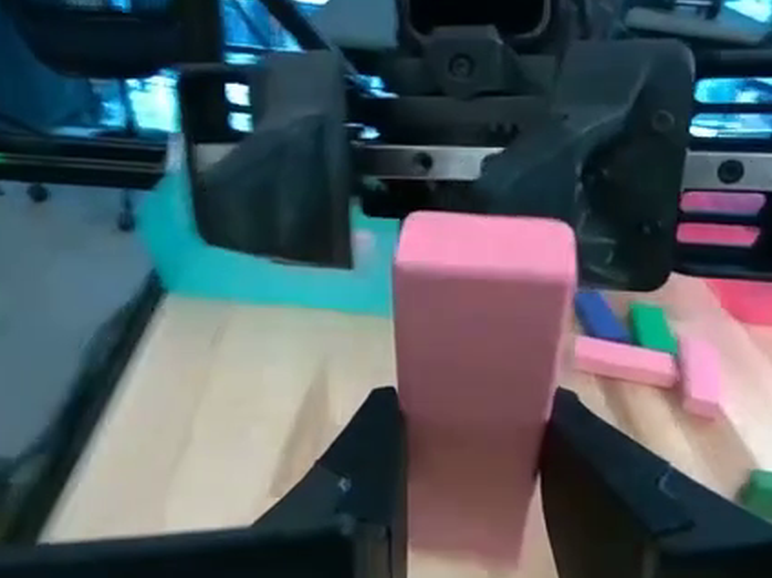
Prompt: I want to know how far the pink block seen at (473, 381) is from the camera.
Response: Roughly 8.9 cm

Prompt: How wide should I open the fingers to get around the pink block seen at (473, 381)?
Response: Roughly 2.4 cm

